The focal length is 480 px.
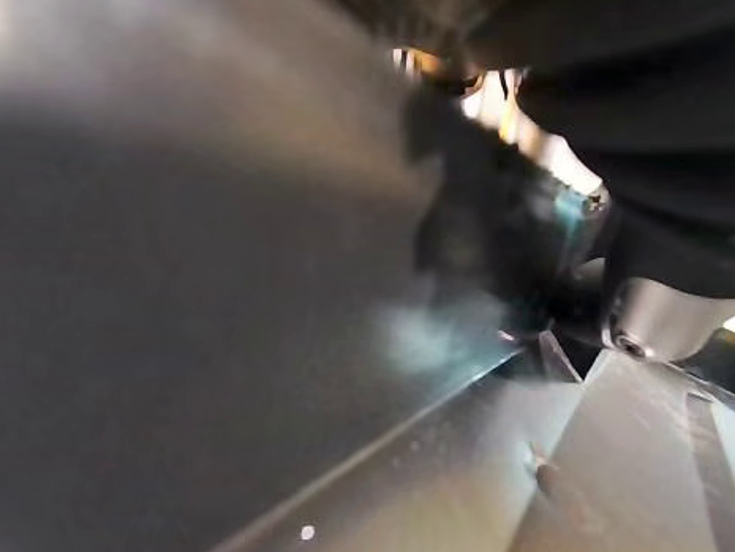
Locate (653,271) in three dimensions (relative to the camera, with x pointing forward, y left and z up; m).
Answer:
(0.086, -0.054, 0.001)

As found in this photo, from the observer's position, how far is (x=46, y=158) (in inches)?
1.77

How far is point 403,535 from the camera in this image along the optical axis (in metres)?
0.08

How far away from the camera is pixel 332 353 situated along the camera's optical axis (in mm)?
74

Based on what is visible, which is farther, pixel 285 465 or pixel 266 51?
pixel 285 465

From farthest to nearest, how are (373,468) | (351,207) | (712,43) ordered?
(373,468)
(351,207)
(712,43)

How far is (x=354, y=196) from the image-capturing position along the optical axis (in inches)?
2.63

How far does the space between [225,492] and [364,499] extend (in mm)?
26

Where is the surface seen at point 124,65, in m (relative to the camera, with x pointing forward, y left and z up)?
(0.046, 0.022, 0.019)

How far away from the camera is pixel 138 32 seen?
46 mm

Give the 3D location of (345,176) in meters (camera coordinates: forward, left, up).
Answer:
(0.065, 0.003, 0.013)

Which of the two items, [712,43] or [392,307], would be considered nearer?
[712,43]

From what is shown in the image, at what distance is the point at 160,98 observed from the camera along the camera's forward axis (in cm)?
4.9

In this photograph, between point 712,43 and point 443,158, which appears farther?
point 443,158

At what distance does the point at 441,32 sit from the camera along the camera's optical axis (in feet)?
0.20

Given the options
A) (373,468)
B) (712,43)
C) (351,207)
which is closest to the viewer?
(712,43)

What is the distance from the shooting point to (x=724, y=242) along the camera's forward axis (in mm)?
71

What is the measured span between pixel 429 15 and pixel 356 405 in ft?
0.20

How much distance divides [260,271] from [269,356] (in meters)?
0.01

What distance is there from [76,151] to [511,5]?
47 mm

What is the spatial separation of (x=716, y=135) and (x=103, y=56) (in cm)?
6.1

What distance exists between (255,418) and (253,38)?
0.05 meters

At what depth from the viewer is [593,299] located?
126 millimetres
